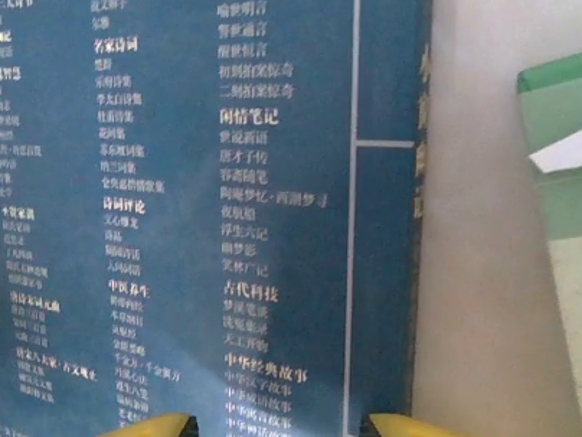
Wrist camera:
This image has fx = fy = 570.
Query: Compute the depth of the blue book at pixel (147, 162) in camera coordinates.
Result: ~107 mm
